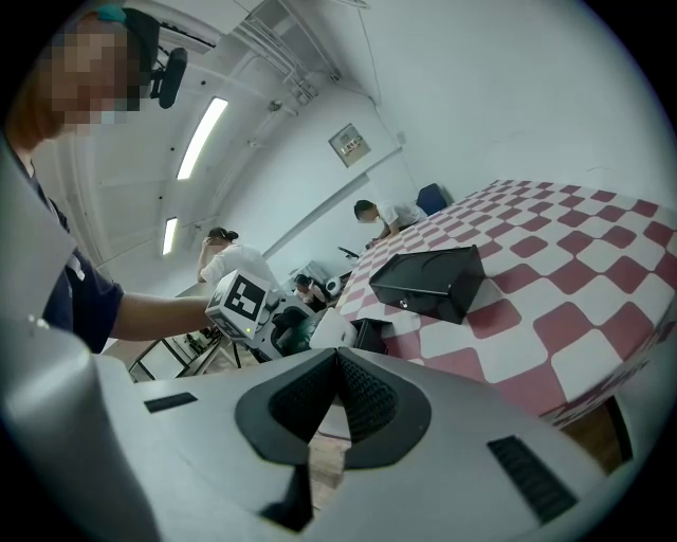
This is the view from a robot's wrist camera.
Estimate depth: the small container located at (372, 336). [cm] Roughly 27.1cm
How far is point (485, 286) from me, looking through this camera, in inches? Roughly 10.5in
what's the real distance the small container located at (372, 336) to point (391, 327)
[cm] Roughly 9.6cm
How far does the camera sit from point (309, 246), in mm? Roughly 2522mm
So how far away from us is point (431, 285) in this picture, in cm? Roughly 28.0cm
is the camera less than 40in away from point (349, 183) No
